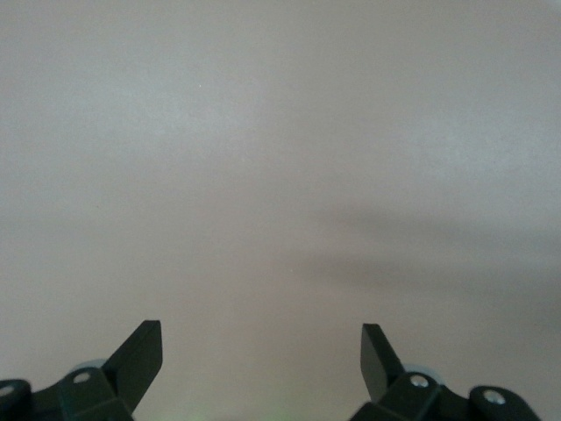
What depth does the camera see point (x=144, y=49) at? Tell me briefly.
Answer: Looks like 53.9 cm.
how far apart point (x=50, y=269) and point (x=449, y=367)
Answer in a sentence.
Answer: My estimate is 73.8 cm.
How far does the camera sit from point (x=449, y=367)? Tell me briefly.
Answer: 62.0 cm or so.
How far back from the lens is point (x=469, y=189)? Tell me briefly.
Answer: About 57.4 cm from the camera.
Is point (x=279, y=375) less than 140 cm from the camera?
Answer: yes
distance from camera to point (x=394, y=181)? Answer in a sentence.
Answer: It's roughly 57.2 cm from the lens.
